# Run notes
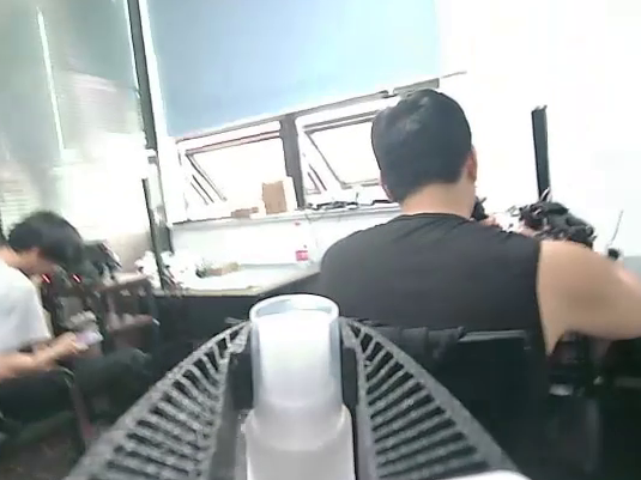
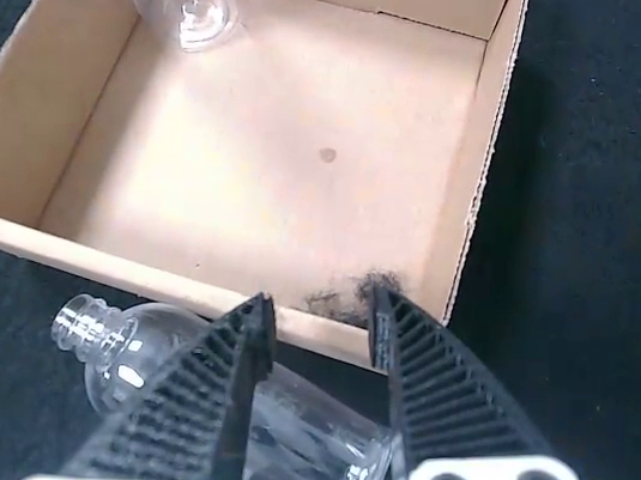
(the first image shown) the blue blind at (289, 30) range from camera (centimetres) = 269
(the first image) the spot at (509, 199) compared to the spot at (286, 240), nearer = spot at (509, 199)
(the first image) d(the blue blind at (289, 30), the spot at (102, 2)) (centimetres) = 125
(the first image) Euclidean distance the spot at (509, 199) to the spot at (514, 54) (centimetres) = 57
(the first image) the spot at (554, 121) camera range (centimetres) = 211
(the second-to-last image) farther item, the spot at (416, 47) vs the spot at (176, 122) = spot at (176, 122)
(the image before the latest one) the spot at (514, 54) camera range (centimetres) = 215
